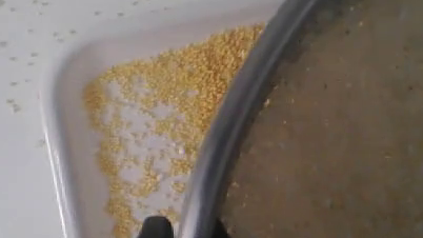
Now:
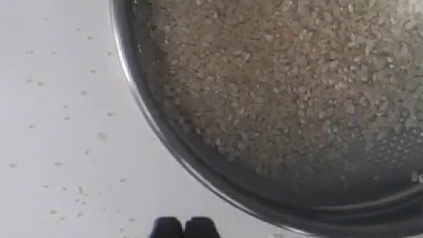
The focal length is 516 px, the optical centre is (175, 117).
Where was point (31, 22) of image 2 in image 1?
out of view
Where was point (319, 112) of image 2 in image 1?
out of view
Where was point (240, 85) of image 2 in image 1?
out of view
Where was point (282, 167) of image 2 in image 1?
out of view
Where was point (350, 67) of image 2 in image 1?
out of view
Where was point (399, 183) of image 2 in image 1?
out of view
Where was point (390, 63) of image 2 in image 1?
out of view
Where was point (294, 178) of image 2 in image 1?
out of view
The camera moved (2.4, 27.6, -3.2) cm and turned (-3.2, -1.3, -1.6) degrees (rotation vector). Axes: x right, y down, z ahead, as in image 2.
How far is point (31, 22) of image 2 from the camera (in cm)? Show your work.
Match in image 1: out of view, so can't triangulate
Estimated depth ~ 25.8 cm
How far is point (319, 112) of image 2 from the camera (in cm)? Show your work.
Match in image 1: out of view, so can't triangulate
Estimated depth ~ 25.4 cm
